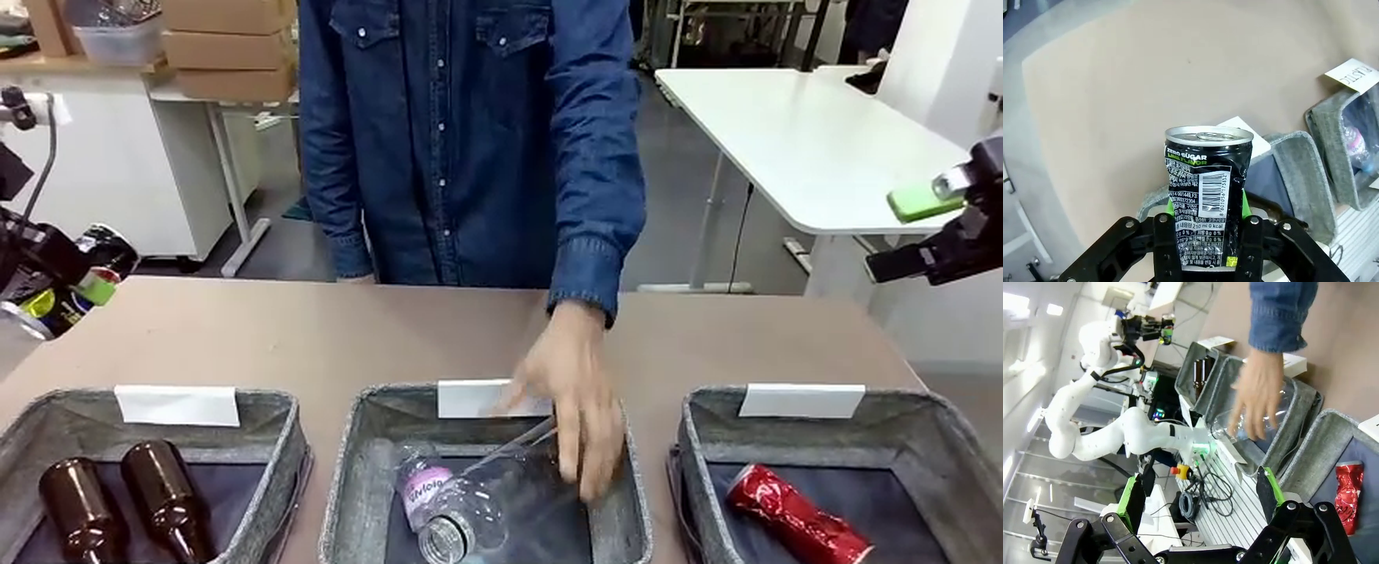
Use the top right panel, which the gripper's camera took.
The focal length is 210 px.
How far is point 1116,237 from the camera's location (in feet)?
0.317

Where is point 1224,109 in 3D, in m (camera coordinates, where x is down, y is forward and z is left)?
(-0.068, 0.334, -0.046)

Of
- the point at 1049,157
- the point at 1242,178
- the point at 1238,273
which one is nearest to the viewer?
the point at 1238,273

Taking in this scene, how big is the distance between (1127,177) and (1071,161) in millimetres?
99

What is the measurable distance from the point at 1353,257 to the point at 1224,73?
0.572 metres

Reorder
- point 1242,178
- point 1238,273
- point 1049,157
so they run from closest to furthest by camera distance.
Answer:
1. point 1238,273
2. point 1242,178
3. point 1049,157

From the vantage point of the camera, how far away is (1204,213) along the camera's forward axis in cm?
11.7

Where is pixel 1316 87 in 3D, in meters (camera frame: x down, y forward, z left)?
(-0.126, 0.352, -0.235)

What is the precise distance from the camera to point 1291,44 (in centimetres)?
35.0

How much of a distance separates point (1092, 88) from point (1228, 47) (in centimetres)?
24.0

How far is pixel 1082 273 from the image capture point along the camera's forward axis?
72 mm

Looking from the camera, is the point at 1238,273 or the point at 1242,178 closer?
the point at 1238,273

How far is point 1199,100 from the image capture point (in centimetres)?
32.9

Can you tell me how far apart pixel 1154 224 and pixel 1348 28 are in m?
0.618

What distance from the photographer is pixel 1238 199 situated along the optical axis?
11.6cm

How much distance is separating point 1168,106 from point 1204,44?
12.6cm

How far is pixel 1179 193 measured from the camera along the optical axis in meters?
0.118

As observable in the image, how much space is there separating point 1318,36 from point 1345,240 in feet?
1.595

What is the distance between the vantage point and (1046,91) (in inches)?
11.78

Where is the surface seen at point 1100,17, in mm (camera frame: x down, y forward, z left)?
(-248, 309, 175)

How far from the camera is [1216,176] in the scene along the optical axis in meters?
0.111

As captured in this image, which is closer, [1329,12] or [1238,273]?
[1238,273]

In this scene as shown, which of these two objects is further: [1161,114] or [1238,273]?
[1161,114]
